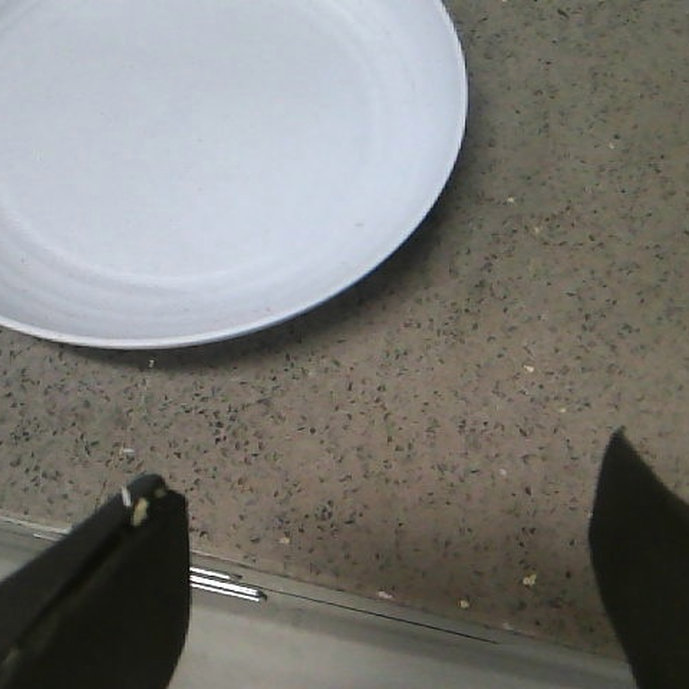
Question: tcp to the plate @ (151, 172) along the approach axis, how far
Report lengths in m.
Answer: Around 0.187 metres forward.

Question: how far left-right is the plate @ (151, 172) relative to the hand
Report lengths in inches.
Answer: Looks like 3.6 inches left.

